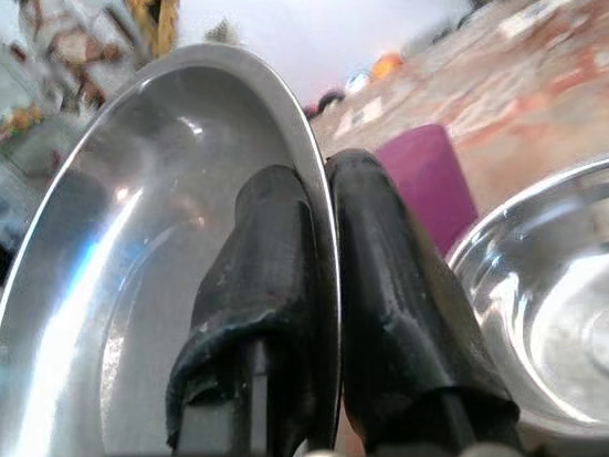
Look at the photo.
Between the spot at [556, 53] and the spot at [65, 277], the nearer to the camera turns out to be the spot at [65, 277].
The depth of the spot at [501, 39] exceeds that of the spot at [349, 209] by 0.580 m.
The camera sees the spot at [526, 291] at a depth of 0.190 m.
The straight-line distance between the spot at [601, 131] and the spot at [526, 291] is 0.167 m.
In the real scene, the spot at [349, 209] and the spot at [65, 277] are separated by 0.180 m, point to point.
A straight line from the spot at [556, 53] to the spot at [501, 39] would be 0.207 m long.
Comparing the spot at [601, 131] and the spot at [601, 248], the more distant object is the spot at [601, 131].
